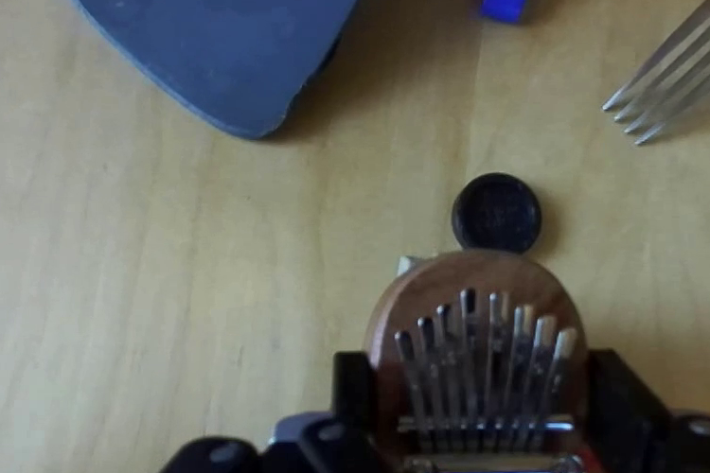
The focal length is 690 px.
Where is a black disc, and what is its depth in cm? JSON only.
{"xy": [494, 212], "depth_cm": 24.7}
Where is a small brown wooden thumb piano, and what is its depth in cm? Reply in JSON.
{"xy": [488, 358], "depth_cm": 15.6}
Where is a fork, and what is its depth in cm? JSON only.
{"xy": [708, 50], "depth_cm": 25.6}
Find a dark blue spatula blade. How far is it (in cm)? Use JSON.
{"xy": [230, 38], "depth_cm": 23.6}
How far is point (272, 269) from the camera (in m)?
0.240
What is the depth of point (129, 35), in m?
0.238
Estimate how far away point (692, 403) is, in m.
0.255
